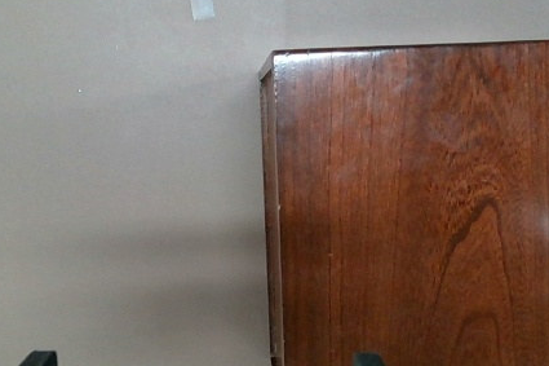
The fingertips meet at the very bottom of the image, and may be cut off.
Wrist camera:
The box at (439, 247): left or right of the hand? Right.
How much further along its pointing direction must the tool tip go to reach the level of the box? 210 mm.
